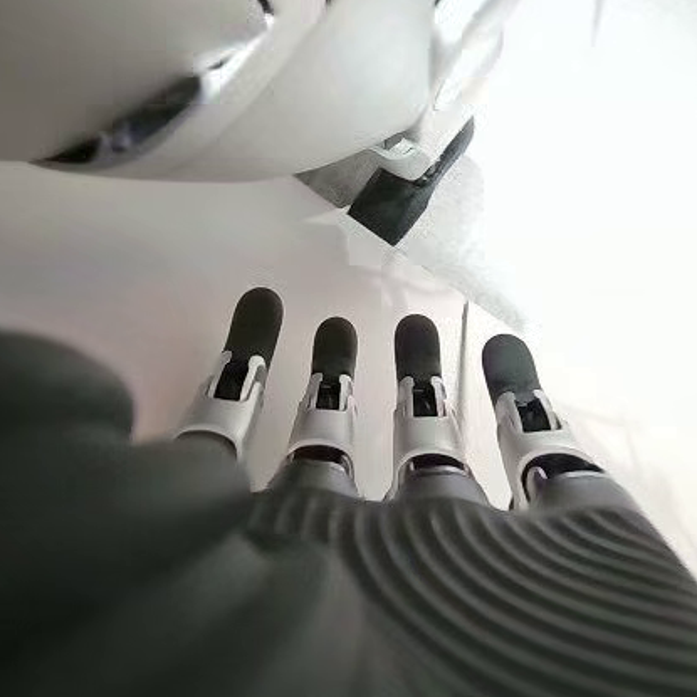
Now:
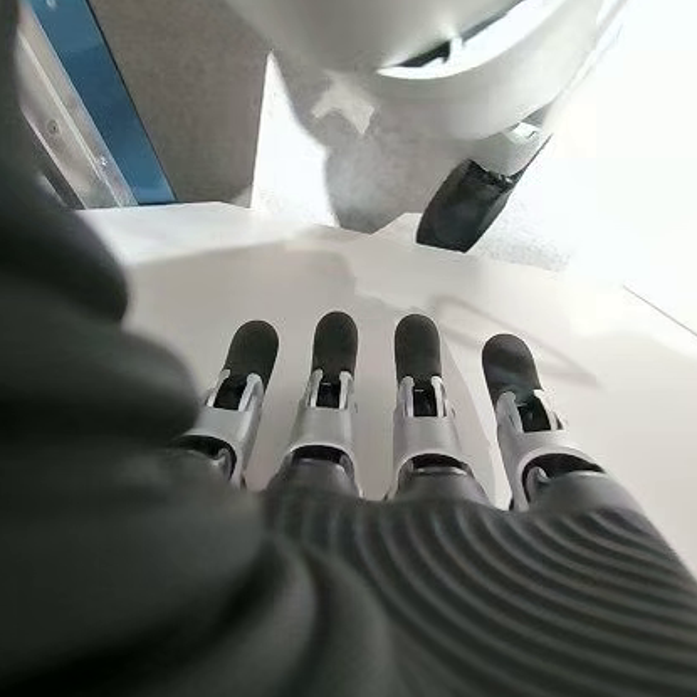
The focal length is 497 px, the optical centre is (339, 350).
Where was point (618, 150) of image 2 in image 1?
[544, 210]
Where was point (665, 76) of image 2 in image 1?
[608, 158]
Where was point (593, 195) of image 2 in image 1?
[508, 243]
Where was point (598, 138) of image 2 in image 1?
[531, 191]
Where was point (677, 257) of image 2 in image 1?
[557, 329]
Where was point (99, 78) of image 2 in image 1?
out of view
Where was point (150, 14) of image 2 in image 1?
out of view
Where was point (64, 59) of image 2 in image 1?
out of view
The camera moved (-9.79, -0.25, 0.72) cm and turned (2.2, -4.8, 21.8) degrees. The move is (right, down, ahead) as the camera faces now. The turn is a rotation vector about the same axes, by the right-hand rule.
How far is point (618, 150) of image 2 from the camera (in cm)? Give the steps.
In image 1: (544, 210)
Lens distortion: small
Without the rotation = (544, 210) rotated by (-2.2, 4.8, -21.8) degrees = (525, 151)
Shift in x = 525 - 618 = -93 px
Pixels from centre = 525 - 339 = 186 px
Depth = (focal length * move right - pixels from centre * move ahead) / shift = (497 * (-9.79) - 186 * 0.72) / (-93) = (-4865.63 - 133.92) / (-93) = -4999.55 / (-93) = 53.8 cm
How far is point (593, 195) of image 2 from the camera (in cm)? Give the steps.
In image 1: (508, 243)
Lens distortion: small
Without the rotation = (508, 243) rotated by (-2.2, 4.8, -21.8) degrees = (503, 196)
Shift in x = 503 - 593 = -90 px
Pixels from centre = 503 - 339 = 164 px
Depth = (focal length * move right - pixels from centre * move ahead) / shift = (497 * (-9.79) - 164 * 0.72) / (-90) = (-4865.63 - 118.08) / (-90) = -4983.71 / (-90) = 55.4 cm
